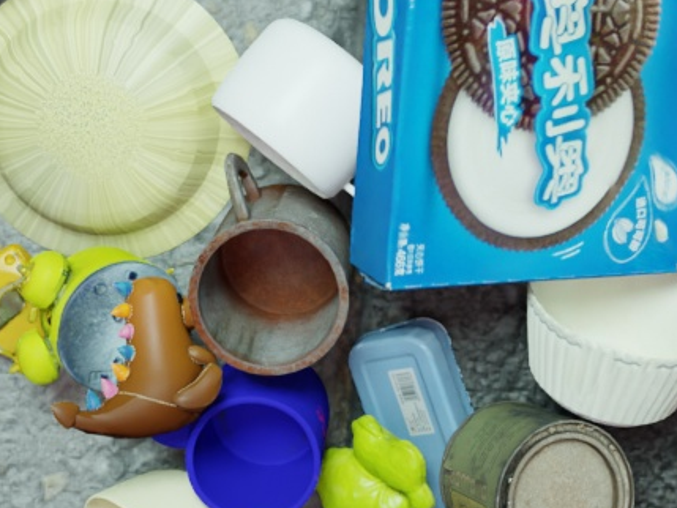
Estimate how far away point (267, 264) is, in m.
0.800
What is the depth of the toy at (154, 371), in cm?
81.6
